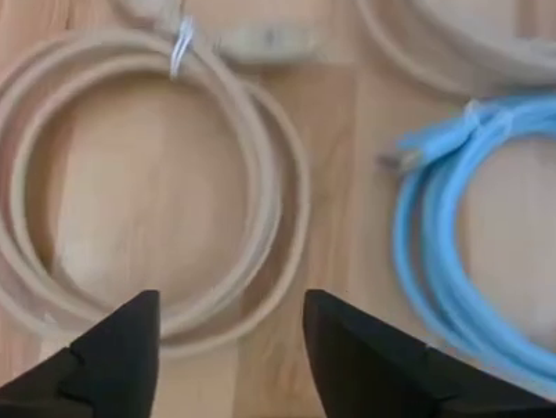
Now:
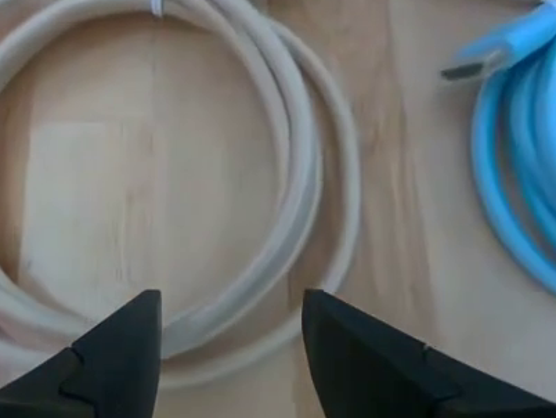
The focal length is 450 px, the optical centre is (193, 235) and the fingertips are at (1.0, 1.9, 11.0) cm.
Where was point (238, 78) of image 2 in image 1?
[228, 135]
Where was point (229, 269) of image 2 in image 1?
[205, 279]
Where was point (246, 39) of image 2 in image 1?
[235, 110]
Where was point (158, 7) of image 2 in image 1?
[174, 76]
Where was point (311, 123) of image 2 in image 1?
[274, 181]
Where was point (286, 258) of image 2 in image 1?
[247, 277]
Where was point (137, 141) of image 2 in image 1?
[146, 175]
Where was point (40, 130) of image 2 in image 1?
[76, 155]
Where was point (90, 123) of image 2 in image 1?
[113, 157]
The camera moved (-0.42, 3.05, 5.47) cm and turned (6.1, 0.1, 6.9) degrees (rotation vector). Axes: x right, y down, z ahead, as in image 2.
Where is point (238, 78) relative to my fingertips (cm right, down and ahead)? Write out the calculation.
In image 1: (228, 135)
Lens distortion: small
Corrected for the turn = (228, 135) rotated by (-6.1, -0.1, -6.9) degrees = (217, 181)
Parallax in y = 181 − 78 = 103 px
Pixels from centre = 181 − 235 = -54 px
Depth = (focal length × move down − pixels from centre × move ahead) ÷ parallax = (450 × 3.05 − (-54) × 5.47) ÷ 103 = (1372.5 − (-295.38)) ÷ 103 = 1667.88 ÷ 103 = 16.2 cm
Right of the camera = (x − centre x) × depth ÷ focal length = (238 − 193) × 16.2 ÷ 450 = 1.6 cm
Down from the camera = (y − centre y) × depth ÷ focal length = (78 − 235) × 16.2 ÷ 450 = -5.7 cm
From the fingertips = (right, down, depth) − fingertips = (1.6, -5.7, 16.2) − (1.0, 1.9, 11.0) = (0.6, -7.6, 5.2) cm
Is that point where the fingertips would close? no
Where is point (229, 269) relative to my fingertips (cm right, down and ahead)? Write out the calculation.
In image 1: (205, 279)
Lens distortion: small
Corrected for the turn = (205, 279) rotated by (-6.1, -0.1, -6.9) degrees = (213, 326)
Parallax in y = 326 − 269 = 57 px
Pixels from centre = 326 − 235 = 91 px
Depth = (focal length × move down − pixels from centre × move ahead) ÷ parallax = (450 × 3.05 − 91 × 5.47) ÷ 57 = (1372.5 − 497.77) ÷ 57 = 874.73 ÷ 57 = 15.3 cm
Right of the camera = (x − centre x) × depth ÷ focal length = (229 − 193) × 15.3 ÷ 450 = 1.2 cm
Down from the camera = (y − centre y) × depth ÷ focal length = (269 − 235) × 15.3 ÷ 450 = 1.2 cm
From the fingertips = (right, down, depth) − fingertips = (1.2, 1.2, 15.3) − (1.0, 1.9, 11.0) = (0.2, -0.7, 4.3) cm
Is that point where the fingertips would close? no
